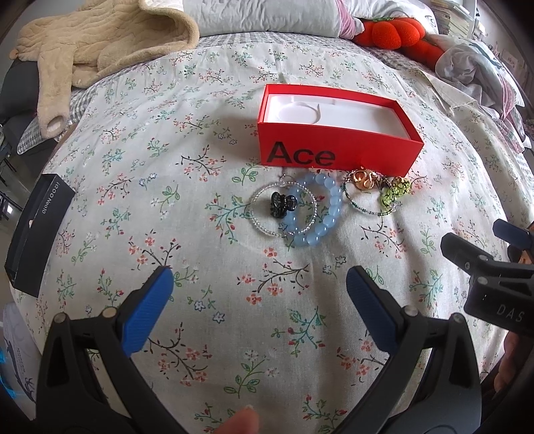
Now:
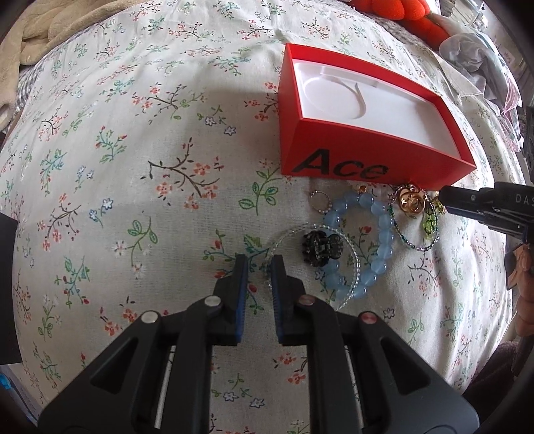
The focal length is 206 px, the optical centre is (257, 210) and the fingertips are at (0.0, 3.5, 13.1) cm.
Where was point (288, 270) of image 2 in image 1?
[258, 218]
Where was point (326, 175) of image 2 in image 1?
[291, 164]
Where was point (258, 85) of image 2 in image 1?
[255, 115]
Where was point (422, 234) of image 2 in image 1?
[380, 206]
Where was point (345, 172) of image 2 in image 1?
[303, 159]
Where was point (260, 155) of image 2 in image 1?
[250, 155]
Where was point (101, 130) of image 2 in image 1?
[151, 140]
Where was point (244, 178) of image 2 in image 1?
[237, 166]
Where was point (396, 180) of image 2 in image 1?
[348, 165]
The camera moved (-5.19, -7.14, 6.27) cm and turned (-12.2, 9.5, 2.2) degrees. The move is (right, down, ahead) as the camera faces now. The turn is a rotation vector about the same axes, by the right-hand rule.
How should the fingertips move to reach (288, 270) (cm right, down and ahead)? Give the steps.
Match in image 1: (258, 218)
Lens distortion: small
Without the rotation = (258, 218) rotated by (12.2, -9.5, -2.2) degrees = (223, 174)
Disparity in y = 174 − 270 = -96 px
Pixels from centre = 174 − 210 = -36 px
Depth = (focal length × move down − pixels from centre × move ahead) ÷ disparity = (206 × (-7.14) − (-36) × 6.27) ÷ (-96) = (-1470.84 − (-225.72)) ÷ (-96) = -1245.12 ÷ (-96) = 13.0 cm
Right of the camera ≈ 2.0 cm
Down from the camera ≈ 3.9 cm
From the fingertips = (right, down, depth) − fingertips = (2.0, 3.9, 13.0) − (0.0, 3.5, 13.1) = (2.0, 0.4, -0.1) cm
Would the fingertips close on that exact spot? maybe
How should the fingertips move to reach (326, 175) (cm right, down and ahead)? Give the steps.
Match in image 1: (291, 164)
Lens distortion: small
Without the rotation = (291, 164) rotated by (12.2, -9.5, -2.2) degrees = (255, 115)
Disparity in x = 255 − 326 = -71 px
Pixels from centre = 255 − 257 = -2 px
Depth = (focal length × move right − pixels from centre × move ahead) ÷ disparity = (206 × (-5.19) − (-2) × 6.27) ÷ (-71) = (-1069.14 − (-12.54)) ÷ (-71) = -1056.6 ÷ (-71) = 14.9 cm
Right of the camera ≈ 5.2 cm
Down from the camera ≈ -2.6 cm
From the fingertips = (right, down, depth) − fingertips = (5.2, -2.6, 14.9) − (0.0, 3.5, 13.1) = (5.2, -6.1, 1.8) cm
Would the fingertips close on that exact spot? no
